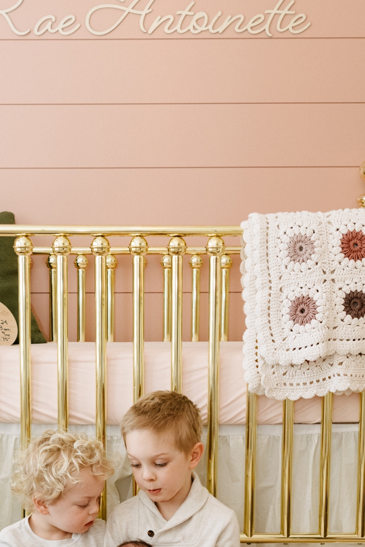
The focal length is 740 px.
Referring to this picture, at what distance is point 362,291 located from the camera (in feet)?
4.70

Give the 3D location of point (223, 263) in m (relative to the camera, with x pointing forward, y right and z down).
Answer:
(1.94, 0.10, -0.02)

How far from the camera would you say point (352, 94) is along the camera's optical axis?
2.15 meters

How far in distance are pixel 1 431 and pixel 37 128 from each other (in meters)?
0.95

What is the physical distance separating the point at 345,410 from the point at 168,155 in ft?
3.04

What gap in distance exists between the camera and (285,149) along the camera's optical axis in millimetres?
2142

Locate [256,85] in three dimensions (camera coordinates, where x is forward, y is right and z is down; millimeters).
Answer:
(2135, 203, -524)

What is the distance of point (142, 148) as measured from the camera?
6.92ft

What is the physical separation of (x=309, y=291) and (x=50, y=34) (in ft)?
3.73

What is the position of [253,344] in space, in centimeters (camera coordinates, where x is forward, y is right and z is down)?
(144, 13, 14)

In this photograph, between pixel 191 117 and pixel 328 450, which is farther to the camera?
pixel 191 117

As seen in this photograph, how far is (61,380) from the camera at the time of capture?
145cm

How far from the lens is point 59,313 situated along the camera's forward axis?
146 cm

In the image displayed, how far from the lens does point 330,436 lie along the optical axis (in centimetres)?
150

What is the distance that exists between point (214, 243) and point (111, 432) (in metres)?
0.44

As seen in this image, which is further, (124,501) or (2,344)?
(2,344)

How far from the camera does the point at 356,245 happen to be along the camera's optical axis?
4.71 ft

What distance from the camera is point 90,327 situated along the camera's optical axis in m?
2.17

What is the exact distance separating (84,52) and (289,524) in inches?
53.6

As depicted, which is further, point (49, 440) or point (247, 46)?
point (247, 46)

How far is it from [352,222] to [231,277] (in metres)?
0.73
